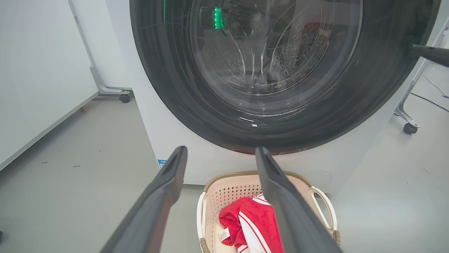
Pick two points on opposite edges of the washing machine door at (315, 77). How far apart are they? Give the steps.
Real span: about 45.4 cm
Edges: (148, 77), (406, 77)
Span in the image = 406 - 148 = 258 px
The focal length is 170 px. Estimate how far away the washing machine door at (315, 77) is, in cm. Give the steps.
Depth = focal length * real span / span in the image = 170 * 45.4 / 258 = 29.9 cm
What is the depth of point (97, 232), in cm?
47.0
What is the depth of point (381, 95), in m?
0.29
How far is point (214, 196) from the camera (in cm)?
45.8
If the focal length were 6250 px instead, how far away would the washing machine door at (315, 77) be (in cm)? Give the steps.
Depth = focal length * real span / span in the image = 6250 * 45.4 / 258 = 1099.8 cm
